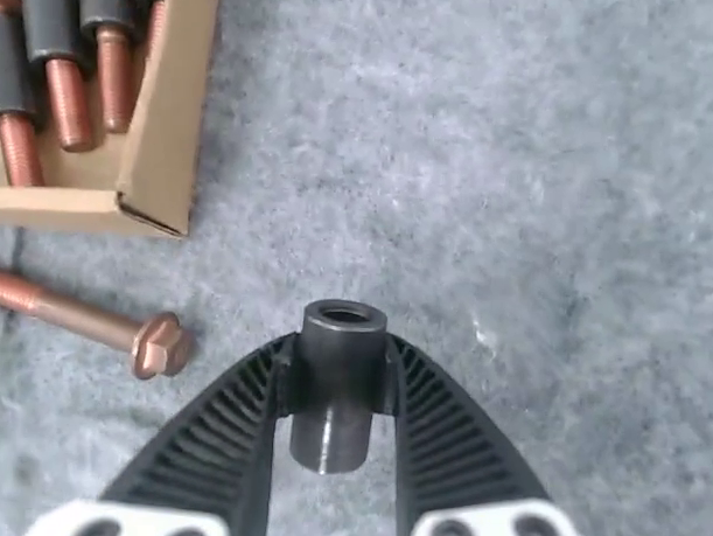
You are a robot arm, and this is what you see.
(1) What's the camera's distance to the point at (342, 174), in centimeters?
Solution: Approximately 18.2 centimeters.
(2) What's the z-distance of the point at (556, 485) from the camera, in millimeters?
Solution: It's 162 millimeters away.
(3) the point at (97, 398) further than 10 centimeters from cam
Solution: Yes
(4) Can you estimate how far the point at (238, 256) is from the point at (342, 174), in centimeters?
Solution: It's about 4.6 centimeters.
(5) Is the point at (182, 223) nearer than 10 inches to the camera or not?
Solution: Yes
